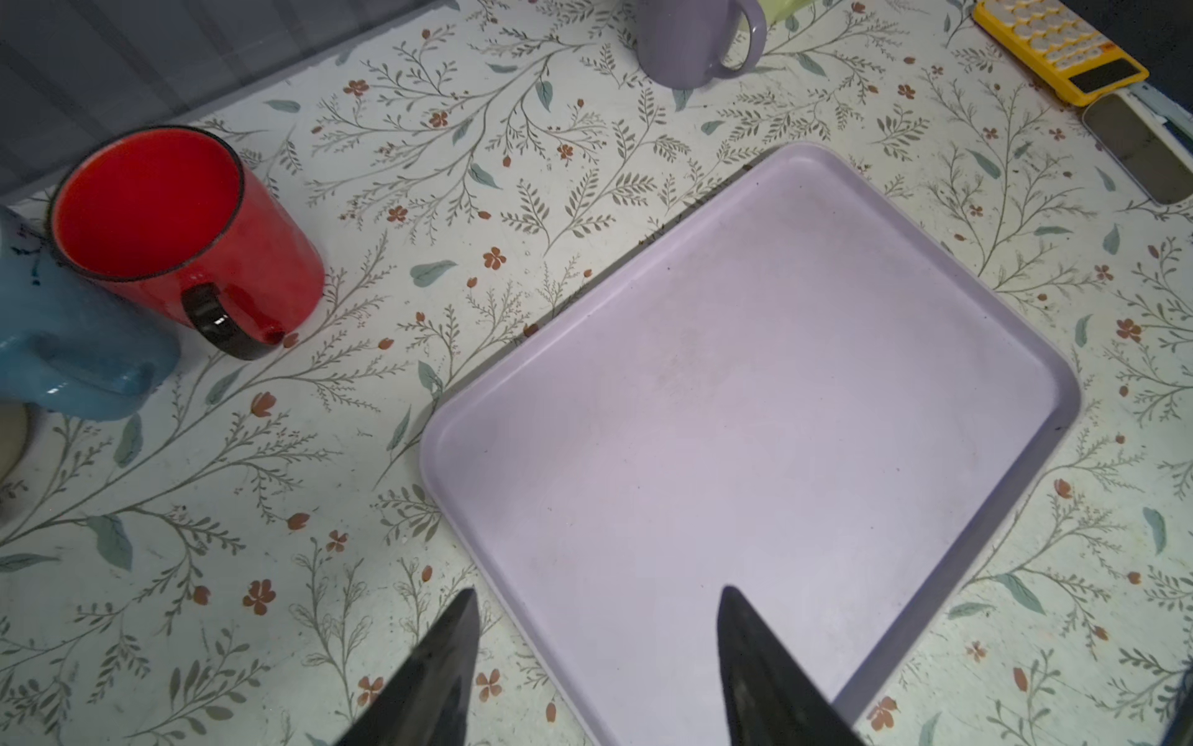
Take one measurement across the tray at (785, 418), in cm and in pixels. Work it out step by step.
Real size ≈ 38.5 cm
Edge pixels: (534, 650), (995, 295)
Size in pixels = √((995 - 534)² + (650 - 295)²) = 582 px
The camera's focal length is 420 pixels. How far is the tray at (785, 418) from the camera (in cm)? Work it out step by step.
Distance from the camera = focal length × real size / size in pixels = 420 × 38.5 / 582 = 27.8 cm
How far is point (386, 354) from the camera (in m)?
0.279
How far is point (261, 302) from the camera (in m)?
0.244
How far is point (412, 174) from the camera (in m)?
0.324
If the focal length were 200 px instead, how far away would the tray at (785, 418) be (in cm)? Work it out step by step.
Distance from the camera = focal length × real size / size in pixels = 200 × 38.5 / 582 = 13.2 cm
